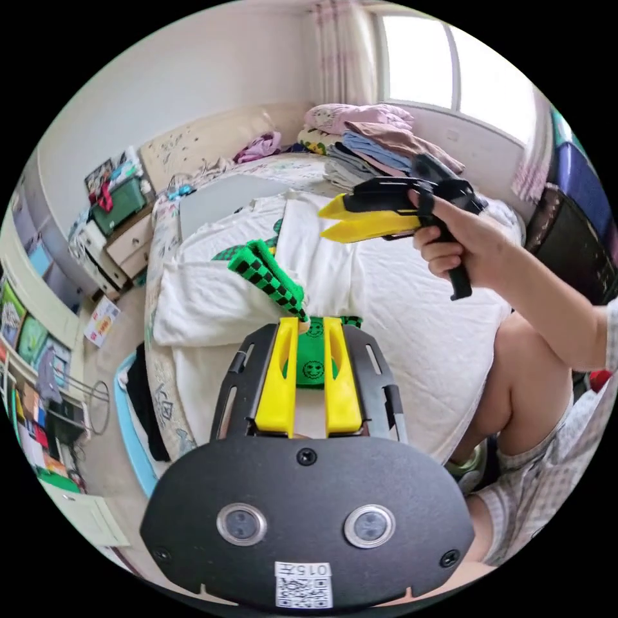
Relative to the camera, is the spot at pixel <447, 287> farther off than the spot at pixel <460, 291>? Yep
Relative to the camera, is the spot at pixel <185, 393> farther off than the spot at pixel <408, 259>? Nope
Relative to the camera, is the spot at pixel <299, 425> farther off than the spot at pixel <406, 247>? Nope
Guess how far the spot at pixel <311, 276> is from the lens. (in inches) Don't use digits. Thirteen inches
